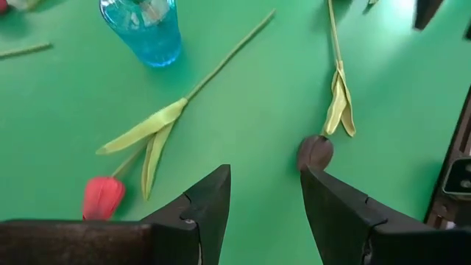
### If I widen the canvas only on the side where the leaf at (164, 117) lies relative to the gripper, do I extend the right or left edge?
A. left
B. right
A.

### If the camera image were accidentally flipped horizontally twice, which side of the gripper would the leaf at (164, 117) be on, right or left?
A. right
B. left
B.

